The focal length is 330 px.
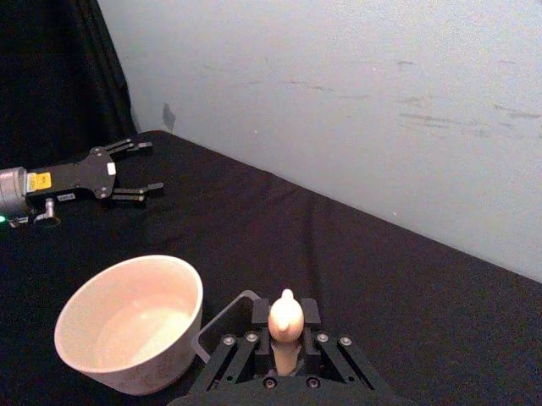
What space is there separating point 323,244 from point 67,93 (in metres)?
0.856

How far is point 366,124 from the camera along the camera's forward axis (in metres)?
0.448

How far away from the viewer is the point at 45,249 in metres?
0.501

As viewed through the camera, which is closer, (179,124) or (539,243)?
(539,243)

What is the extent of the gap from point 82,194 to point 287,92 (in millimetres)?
327

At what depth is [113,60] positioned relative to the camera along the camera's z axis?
0.895 metres

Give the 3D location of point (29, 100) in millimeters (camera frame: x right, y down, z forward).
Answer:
(-621, -267, 855)

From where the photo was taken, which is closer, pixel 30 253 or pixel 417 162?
pixel 417 162

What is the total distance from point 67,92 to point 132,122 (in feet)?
0.597

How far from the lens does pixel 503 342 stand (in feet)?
1.040

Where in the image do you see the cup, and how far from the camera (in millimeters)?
[131, 320], 355 millimeters

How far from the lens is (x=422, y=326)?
13.37 inches

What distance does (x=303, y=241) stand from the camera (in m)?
0.465

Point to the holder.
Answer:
[226, 326]

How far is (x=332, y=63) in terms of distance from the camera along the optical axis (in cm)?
44.5

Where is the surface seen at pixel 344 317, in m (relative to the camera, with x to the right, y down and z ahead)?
(0.081, 0.123, 0.358)

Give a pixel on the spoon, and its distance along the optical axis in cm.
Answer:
(286, 326), 13.8 cm

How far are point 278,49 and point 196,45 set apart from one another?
0.215m

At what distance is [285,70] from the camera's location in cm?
50.7

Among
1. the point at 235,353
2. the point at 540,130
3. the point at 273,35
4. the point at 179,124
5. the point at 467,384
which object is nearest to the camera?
the point at 235,353
